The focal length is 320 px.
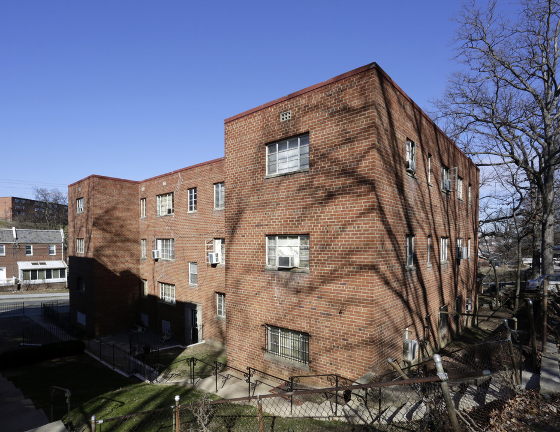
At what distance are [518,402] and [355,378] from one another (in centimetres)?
364

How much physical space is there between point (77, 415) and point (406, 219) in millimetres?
11821

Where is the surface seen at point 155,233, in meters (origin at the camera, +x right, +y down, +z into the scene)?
(-8.00, 1.10, 20.52)

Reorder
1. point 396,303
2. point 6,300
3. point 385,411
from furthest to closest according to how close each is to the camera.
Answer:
point 6,300, point 396,303, point 385,411

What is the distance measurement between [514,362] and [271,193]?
707 centimetres

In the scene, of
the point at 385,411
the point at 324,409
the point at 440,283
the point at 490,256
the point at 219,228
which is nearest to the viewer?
the point at 385,411

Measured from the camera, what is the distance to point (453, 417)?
3.21 metres

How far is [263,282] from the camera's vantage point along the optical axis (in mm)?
10102

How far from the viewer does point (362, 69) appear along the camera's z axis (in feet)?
27.3

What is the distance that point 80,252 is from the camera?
22000mm

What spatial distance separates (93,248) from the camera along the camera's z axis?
20.1m

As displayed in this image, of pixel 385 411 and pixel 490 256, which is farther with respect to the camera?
pixel 490 256

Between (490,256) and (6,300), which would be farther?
(6,300)

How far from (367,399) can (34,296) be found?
4102cm

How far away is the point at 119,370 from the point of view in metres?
14.2

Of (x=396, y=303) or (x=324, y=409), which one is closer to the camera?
(x=324, y=409)

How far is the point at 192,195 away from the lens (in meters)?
18.1

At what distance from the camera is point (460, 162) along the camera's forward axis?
15695 millimetres

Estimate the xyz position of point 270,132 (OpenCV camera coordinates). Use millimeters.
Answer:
(-298, -2663, 10234)

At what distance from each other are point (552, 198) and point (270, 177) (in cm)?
1971

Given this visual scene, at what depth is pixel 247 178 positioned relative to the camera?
10.8 metres

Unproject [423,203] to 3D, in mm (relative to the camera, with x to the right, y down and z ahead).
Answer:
(5076, -456, 11281)

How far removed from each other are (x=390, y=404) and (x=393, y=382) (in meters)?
3.83
